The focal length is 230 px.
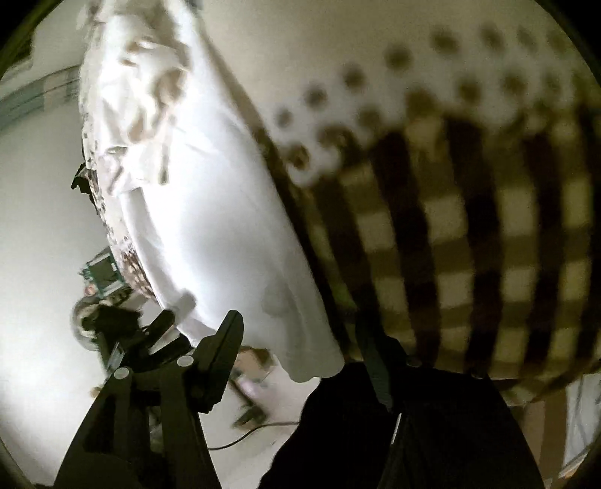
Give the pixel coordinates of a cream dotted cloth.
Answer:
[413,68]

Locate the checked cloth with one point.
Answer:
[470,245]

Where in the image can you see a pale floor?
[38, 301]

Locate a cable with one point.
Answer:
[240,436]

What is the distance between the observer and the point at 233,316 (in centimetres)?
9.7
